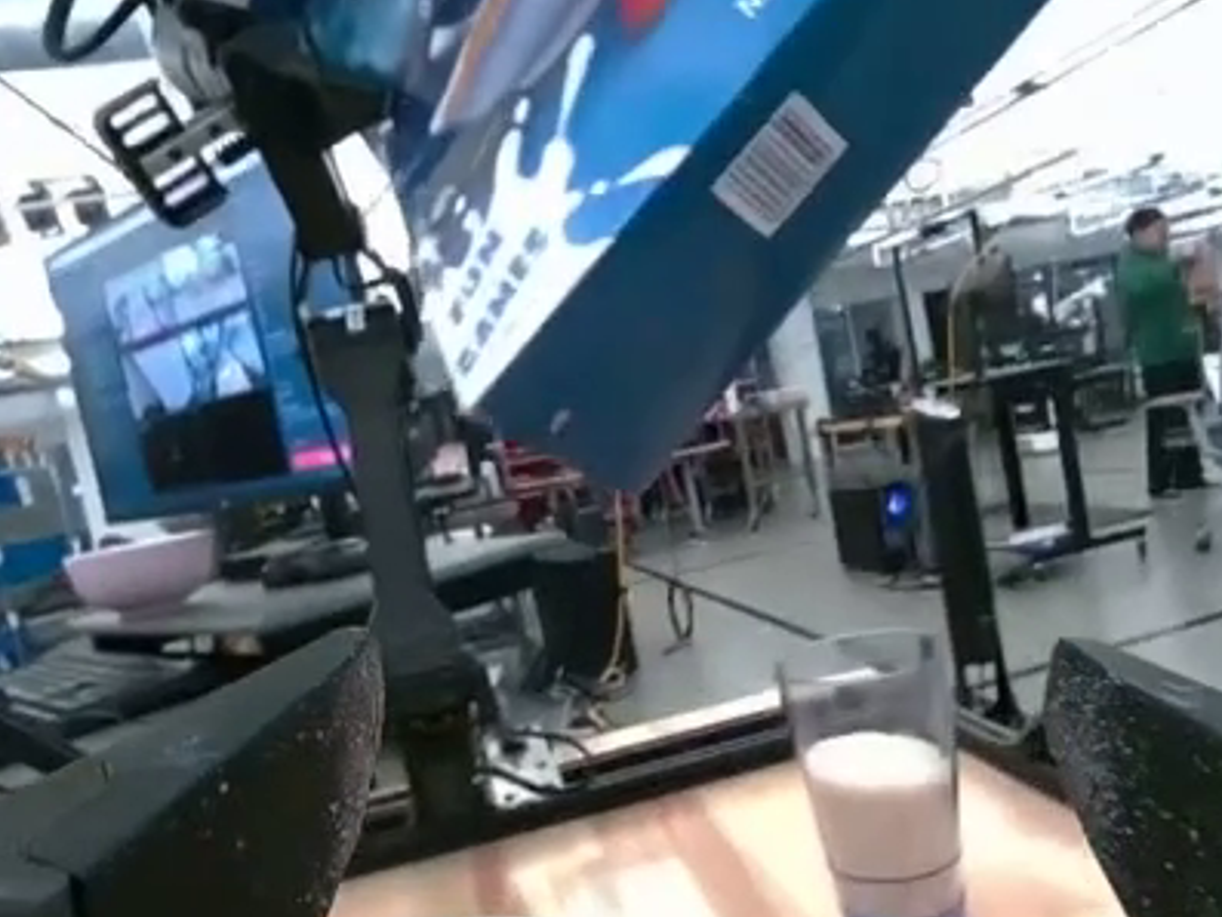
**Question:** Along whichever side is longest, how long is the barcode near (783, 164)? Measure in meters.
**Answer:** 0.028

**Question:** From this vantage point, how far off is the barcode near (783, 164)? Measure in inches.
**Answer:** 9.1

